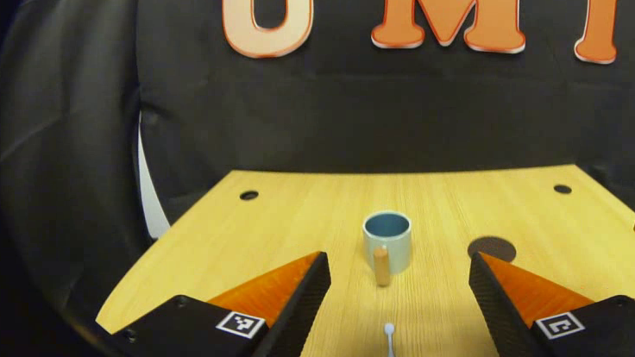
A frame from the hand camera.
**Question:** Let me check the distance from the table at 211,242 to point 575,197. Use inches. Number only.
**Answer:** 31.0

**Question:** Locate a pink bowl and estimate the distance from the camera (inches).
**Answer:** not found

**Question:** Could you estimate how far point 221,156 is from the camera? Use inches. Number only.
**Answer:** 28.4

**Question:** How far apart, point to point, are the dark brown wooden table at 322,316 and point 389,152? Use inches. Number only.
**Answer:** no dark brown wooden table in view

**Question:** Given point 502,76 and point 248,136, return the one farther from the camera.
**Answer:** point 248,136

